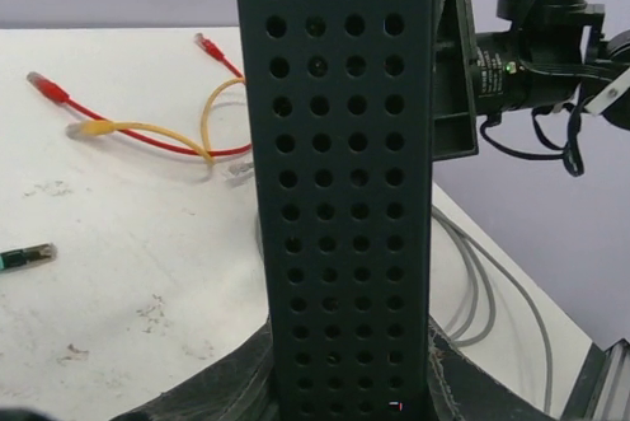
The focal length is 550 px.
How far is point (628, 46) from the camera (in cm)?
36.0
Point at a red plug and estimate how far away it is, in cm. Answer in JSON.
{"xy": [50, 89], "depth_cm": 52.5}
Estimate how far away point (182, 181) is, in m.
0.557
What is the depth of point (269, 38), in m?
0.070
